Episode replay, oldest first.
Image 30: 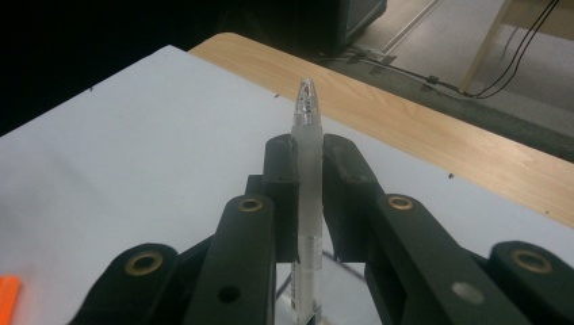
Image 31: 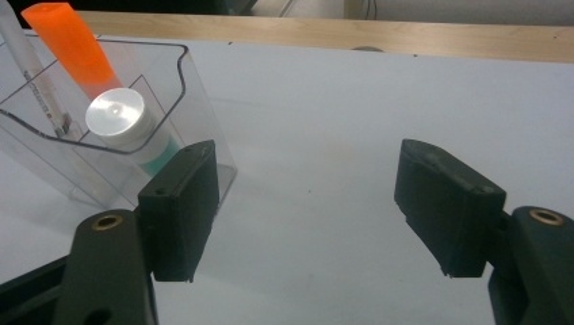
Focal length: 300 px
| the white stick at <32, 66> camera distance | 17.9 centimeters |
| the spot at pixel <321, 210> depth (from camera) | 19.7 centimeters |
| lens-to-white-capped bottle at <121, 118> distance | 12.8 centimeters |
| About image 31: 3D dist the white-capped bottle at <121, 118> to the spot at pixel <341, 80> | 20.2 centimeters |
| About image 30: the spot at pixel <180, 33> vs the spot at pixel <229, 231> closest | the spot at pixel <229, 231> |
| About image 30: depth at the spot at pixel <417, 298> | 5.2 centimeters |
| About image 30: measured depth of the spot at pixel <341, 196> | 7.8 centimeters |
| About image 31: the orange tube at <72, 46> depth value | 14.9 centimeters |
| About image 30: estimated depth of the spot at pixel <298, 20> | 125.2 centimeters |
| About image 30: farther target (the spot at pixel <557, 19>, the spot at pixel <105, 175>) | the spot at pixel <557, 19> |
